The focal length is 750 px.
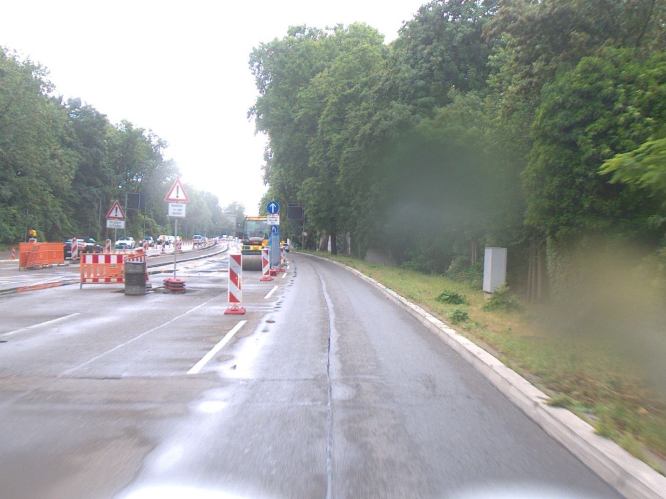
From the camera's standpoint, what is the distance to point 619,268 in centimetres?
1501

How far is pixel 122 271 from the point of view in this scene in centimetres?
2427

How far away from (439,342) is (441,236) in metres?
22.4

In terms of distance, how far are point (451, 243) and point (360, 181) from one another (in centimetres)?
1880

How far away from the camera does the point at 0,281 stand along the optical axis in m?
24.3

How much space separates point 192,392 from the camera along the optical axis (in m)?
7.74

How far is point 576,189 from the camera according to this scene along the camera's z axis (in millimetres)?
14853

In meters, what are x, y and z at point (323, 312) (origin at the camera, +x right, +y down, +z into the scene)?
(-0.21, 1.33, 16.71)

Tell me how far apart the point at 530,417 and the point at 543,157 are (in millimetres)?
9296

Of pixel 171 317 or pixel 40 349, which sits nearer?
pixel 40 349

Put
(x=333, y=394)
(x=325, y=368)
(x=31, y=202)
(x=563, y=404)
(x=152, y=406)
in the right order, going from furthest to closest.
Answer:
(x=31, y=202) → (x=325, y=368) → (x=333, y=394) → (x=152, y=406) → (x=563, y=404)

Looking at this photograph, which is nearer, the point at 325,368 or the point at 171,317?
the point at 325,368

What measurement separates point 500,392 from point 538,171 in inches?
349

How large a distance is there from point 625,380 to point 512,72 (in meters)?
15.2

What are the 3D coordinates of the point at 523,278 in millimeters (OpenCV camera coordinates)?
(6205, 910, 24269)

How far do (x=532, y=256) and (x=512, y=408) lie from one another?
1496 centimetres

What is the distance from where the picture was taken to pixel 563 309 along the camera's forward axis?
17.1m

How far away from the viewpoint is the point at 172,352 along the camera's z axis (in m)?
10.5

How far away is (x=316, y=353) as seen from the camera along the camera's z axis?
10425 millimetres

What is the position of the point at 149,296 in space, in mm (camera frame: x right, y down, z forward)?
(-4969, 1212, 20553)

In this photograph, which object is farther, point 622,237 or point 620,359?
point 622,237

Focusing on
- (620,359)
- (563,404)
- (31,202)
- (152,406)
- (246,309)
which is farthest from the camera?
(31,202)

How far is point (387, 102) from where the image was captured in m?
50.8
